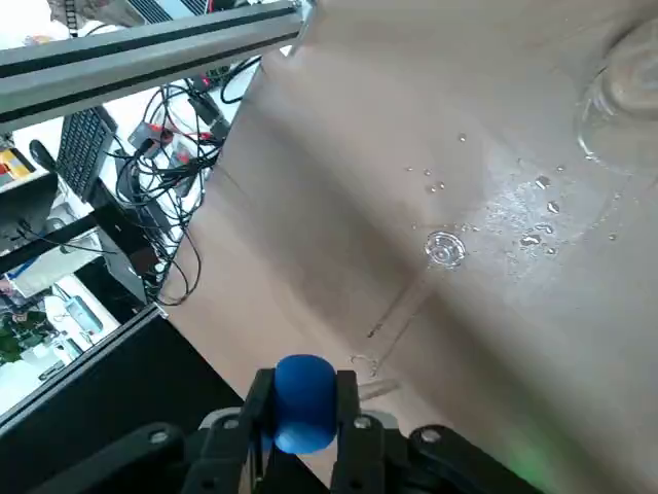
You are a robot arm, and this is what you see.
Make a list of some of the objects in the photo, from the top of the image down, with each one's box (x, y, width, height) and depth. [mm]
clear glass bowl: [577, 20, 81, 153], 381 mm
black power adapter: [188, 93, 34, 34], 697 mm
black keyboard: [56, 107, 61, 95], 972 mm
black computer mouse: [29, 140, 27, 32], 1235 mm
yellow box: [0, 148, 35, 31], 1367 mm

